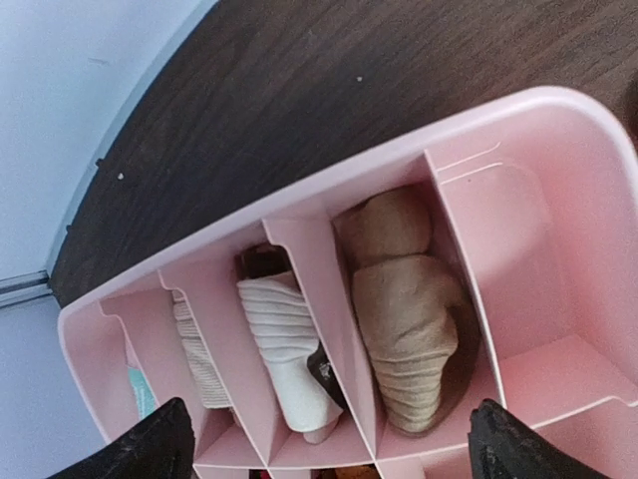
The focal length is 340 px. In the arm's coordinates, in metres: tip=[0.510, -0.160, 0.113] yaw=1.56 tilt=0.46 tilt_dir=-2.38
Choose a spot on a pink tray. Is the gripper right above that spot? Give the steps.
Pink tray: at (518, 130)
Going straight down, the gripper lands at: (372, 353)
Gap right in the image ≈ 0.054 m
Gap up in the image ≈ 0.092 m
Image right, in the arm's axes = (cos(yaw), sin(yaw)) = (cos(1.56), sin(1.56)) = (0.011, 1.000)
Image up, in the arm's axes = (-sin(yaw), cos(yaw)) = (-1.000, 0.011)
Move = gap right × image right + gap up × image up = 0.054 × (0.011, 1.000) + 0.092 × (-1.000, 0.011) = (-0.091, 0.055) m
Target = tip + move = (0.510, -0.160) + (-0.091, 0.055) = (0.419, -0.105) m
Distance to move = √((-0.091)² + 0.055²) = 0.106 m
Lined up (within 0.02 m)? 0.106 ≥ 0.02, so no
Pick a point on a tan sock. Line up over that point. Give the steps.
Tan sock: at (404, 329)
Going straight down, the gripper lands at: (372, 353)
Gap right in the image ≈ 0.014 m
Gap up in the image ≈ 0.014 m
Image right, in the arm's axes = (cos(yaw), sin(yaw)) = (cos(1.56), sin(1.56)) = (0.011, 1.000)
Image up, in the arm's axes = (-sin(yaw), cos(yaw)) = (-1.000, 0.011)
Move = gap right × image right + gap up × image up = 0.014 × (0.011, 1.000) + 0.014 × (-1.000, 0.011) = (-0.014, 0.014) m
Target = tip + move = (0.510, -0.160) + (-0.014, 0.014) = (0.496, -0.146) m
Distance to move = √((-0.014)² + 0.014²) = 0.01980 m
Lined up before the move (within 0.02 m)? 0.01980 < 0.02, so yes
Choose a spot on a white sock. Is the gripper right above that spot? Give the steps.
White sock: at (284, 349)
Going straight down, the gripper lands at: (372, 353)
Gap right in the image ≈ -0.042 m
Gap up in the image ≈ -0.002 m
Image right, in the arm's axes = (cos(yaw), sin(yaw)) = (cos(1.56), sin(1.56)) = (0.011, 1.000)
Image up, in the arm's axes = (-sin(yaw), cos(yaw)) = (-1.000, 0.011)
Move = gap right × image right + gap up × image up = -0.042 × (0.011, 1.000) + (-0.002) × (-1.000, 0.011) = (0.002, -0.042) m
Target = tip + move = (0.510, -0.160) + (0.002, -0.042) = (0.512, -0.202) m
Distance to move = √(0.002² + (-0.042)²) = 0.042 m
Lined up (within 0.02 m)? 0.042 ≥ 0.02, so no
